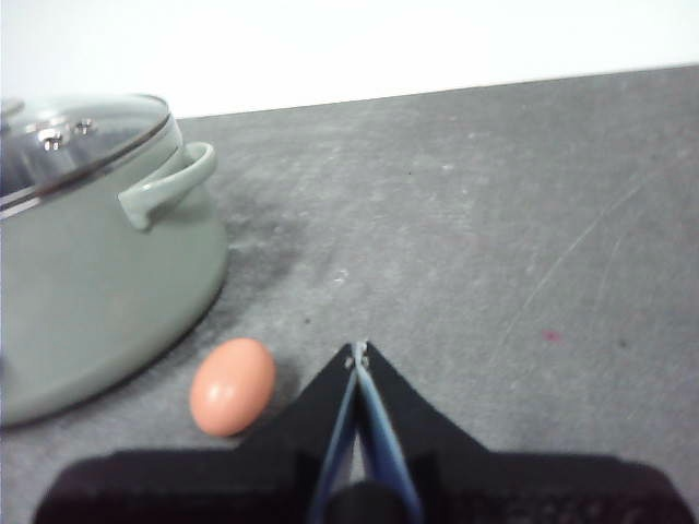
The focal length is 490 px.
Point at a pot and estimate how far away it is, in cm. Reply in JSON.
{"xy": [115, 242], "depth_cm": 28.3}
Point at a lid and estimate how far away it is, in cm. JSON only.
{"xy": [57, 141], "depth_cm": 39.8}
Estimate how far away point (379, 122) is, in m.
0.680
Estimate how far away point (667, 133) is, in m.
0.484
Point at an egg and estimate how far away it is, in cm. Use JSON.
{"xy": [232, 390], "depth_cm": 26.4}
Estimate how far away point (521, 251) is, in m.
0.367
